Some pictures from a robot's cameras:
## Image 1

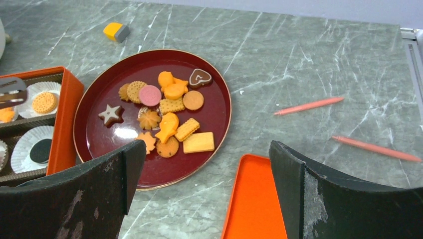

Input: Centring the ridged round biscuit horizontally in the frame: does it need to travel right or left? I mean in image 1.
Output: right
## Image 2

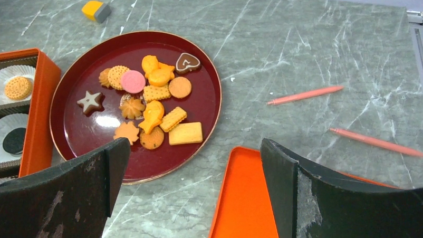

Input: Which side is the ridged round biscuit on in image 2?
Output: left
